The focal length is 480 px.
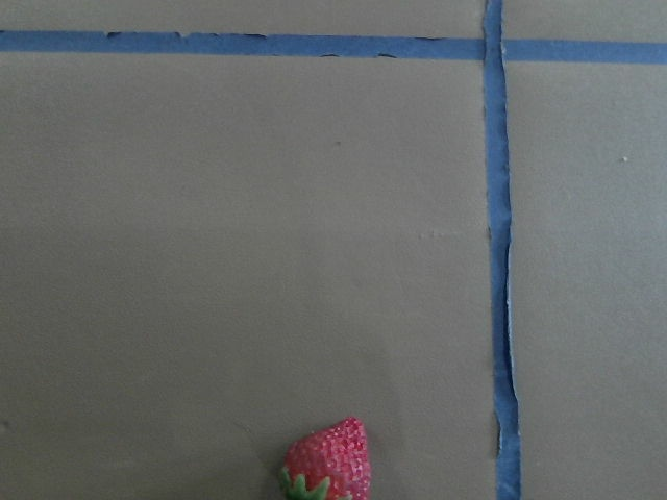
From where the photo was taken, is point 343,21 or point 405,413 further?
point 343,21

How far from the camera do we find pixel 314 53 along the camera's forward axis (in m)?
0.209

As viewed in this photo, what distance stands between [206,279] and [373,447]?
9.3cm

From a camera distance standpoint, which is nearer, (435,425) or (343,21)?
(435,425)

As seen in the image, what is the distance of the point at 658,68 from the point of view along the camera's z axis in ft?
0.694

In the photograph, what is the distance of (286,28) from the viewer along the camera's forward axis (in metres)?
0.210

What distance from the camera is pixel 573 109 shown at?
20.8 centimetres

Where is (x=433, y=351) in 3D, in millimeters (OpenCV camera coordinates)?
(40, 40, 194)

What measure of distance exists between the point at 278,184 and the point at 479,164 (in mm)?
85

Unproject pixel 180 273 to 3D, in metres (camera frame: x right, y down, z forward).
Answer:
(-0.062, 0.008, 0.196)

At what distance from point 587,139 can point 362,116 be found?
0.097 m

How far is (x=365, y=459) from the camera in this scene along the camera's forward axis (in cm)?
17.2

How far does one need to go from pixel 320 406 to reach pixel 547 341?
3.73 inches

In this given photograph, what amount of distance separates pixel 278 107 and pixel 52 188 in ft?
0.325

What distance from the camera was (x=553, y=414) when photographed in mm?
192

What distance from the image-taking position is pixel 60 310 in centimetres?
19.3

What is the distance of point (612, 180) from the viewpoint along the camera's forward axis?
0.205 metres

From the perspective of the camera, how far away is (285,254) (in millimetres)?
198

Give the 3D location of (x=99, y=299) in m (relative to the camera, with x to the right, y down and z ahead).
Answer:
(-0.094, 0.019, 0.194)

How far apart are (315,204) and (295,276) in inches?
1.22
